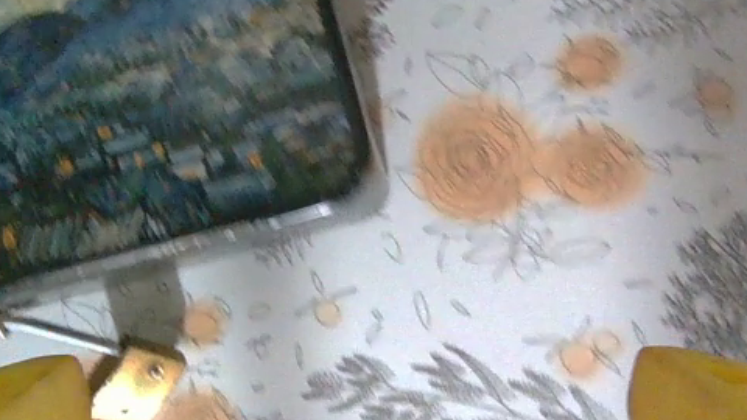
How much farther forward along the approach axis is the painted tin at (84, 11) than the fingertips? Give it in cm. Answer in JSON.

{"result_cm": 9.4}

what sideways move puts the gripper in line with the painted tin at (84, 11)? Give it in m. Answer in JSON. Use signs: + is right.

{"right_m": -0.072}

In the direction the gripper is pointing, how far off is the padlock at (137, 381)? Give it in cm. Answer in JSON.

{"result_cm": 8.9}

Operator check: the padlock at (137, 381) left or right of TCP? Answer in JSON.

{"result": "left"}

